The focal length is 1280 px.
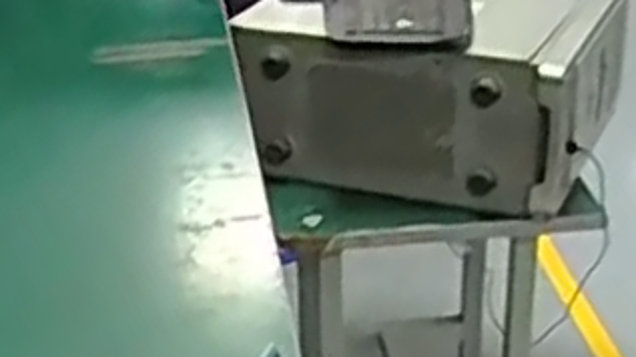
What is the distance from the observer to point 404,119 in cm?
141.2

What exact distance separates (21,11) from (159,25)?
5.64 inches

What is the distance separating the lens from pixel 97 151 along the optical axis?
1.016 metres

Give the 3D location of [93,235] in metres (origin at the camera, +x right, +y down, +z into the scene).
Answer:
(-0.160, 0.041, 0.915)

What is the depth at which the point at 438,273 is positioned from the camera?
1.830 meters

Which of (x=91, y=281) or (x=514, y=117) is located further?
(x=514, y=117)

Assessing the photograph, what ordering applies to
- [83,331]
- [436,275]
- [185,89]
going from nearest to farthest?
1. [83,331]
2. [185,89]
3. [436,275]

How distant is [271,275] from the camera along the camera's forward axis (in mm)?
853

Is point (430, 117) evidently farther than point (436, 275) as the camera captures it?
No

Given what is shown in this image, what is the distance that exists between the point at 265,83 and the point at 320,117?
7.3 cm

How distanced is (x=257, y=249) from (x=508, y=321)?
30.73 inches

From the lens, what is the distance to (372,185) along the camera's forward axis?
1.438 m

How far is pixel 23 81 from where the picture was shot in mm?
1129

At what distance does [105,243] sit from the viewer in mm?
911

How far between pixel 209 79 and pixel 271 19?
389mm

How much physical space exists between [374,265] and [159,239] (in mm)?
1003

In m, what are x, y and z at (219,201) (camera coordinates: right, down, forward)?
(-0.072, 0.017, 0.933)

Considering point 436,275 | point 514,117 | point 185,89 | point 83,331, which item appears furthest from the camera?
point 436,275

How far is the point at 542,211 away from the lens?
136.7 centimetres

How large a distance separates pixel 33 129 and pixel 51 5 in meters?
0.269

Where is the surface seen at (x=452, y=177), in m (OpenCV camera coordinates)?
(0.146, -0.001, 1.391)

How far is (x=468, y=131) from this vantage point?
1362mm
